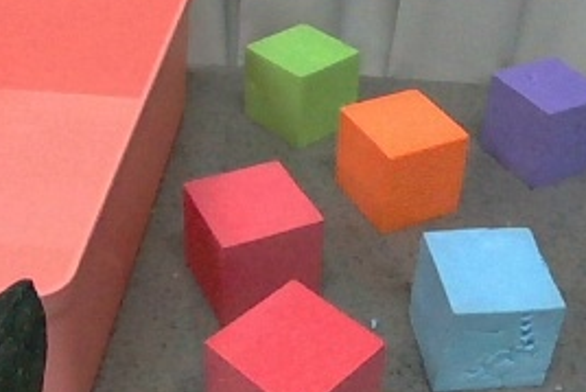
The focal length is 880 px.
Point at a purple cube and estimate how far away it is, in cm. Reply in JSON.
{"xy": [545, 119], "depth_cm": 58.1}
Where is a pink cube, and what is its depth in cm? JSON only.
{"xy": [296, 371], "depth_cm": 38.2}
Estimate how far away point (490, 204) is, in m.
0.59
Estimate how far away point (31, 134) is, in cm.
62.3
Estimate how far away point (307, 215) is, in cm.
47.2
